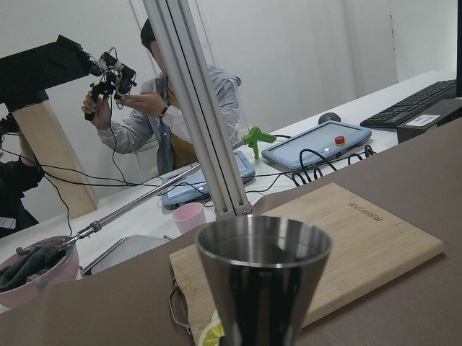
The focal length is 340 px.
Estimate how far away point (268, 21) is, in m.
2.497
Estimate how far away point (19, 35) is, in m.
2.033
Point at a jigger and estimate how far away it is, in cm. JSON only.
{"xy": [265, 300], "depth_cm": 10.1}
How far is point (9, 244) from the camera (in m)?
1.123
